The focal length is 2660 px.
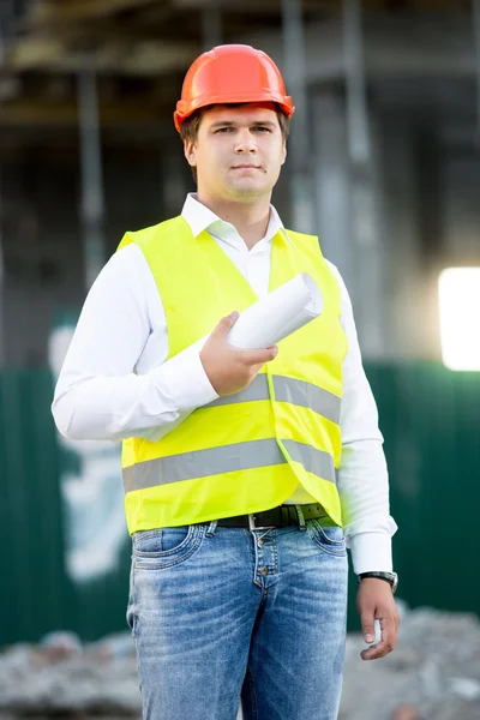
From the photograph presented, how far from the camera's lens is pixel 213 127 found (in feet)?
15.9

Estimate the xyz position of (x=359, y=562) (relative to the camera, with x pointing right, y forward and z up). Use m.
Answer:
(0.22, 4.97, -0.38)

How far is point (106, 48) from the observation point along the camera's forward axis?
1393 cm

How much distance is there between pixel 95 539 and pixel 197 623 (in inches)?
341

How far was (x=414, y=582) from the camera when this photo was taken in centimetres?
1204

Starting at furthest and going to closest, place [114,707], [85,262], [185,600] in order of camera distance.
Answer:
[85,262] → [114,707] → [185,600]

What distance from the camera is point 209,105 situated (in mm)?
4837

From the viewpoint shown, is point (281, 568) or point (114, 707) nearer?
point (281, 568)

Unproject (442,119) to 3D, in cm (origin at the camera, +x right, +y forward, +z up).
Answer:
(93, 1218, 110)

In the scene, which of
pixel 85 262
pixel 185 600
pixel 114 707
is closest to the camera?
pixel 185 600

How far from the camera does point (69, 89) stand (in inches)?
552

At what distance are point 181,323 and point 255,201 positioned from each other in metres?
0.34

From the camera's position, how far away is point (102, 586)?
13234 mm

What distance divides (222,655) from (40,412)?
29.1 feet

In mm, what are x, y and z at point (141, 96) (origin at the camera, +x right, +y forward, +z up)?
(-510, 13710, 1358)

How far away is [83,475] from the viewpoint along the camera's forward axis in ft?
43.3

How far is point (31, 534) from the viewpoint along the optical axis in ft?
43.7

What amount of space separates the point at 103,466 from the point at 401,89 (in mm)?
2415

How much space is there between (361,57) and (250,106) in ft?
25.2

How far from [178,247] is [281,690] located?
0.83m

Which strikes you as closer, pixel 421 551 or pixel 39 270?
pixel 421 551

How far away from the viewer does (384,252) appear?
41.0 feet
